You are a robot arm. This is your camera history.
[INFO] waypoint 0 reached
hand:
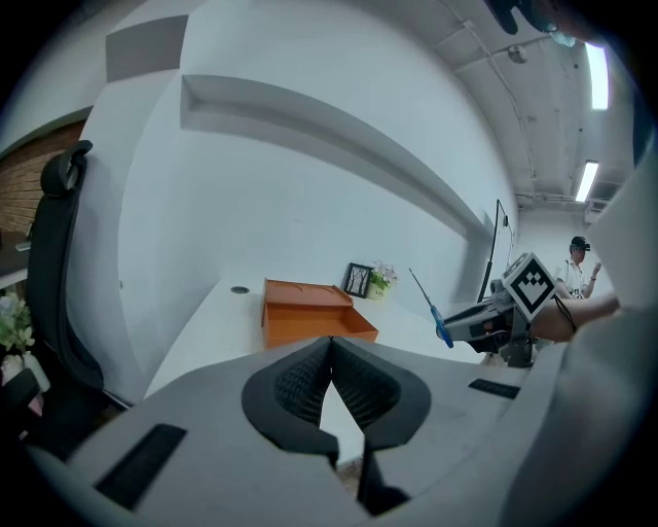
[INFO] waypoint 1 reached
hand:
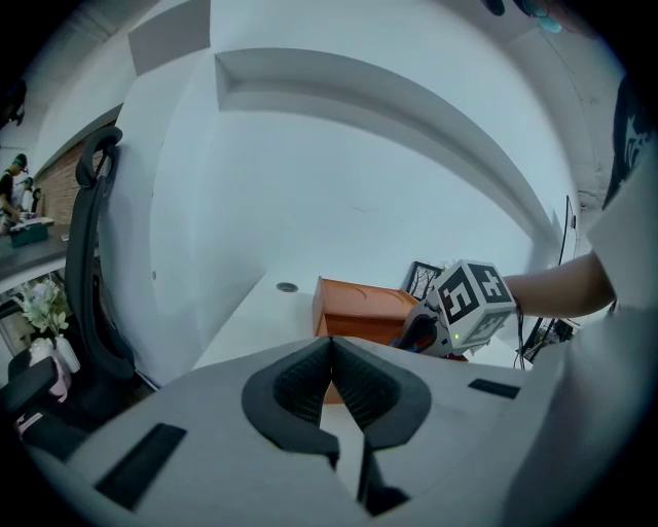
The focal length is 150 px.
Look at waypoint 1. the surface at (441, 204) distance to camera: 60.6cm.
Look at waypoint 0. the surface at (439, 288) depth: 130.4cm.
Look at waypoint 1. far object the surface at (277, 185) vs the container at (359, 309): The surface at (277, 185).
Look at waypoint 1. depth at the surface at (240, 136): 44.3cm.
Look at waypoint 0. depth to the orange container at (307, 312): 45.3cm.
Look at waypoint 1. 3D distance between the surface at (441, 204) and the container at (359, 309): 64.5cm.
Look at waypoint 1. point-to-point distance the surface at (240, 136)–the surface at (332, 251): 58.1cm.
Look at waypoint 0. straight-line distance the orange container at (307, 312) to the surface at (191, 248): 56.8cm.
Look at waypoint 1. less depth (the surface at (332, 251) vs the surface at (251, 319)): The surface at (251, 319).
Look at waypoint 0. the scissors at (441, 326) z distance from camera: 20.8cm.
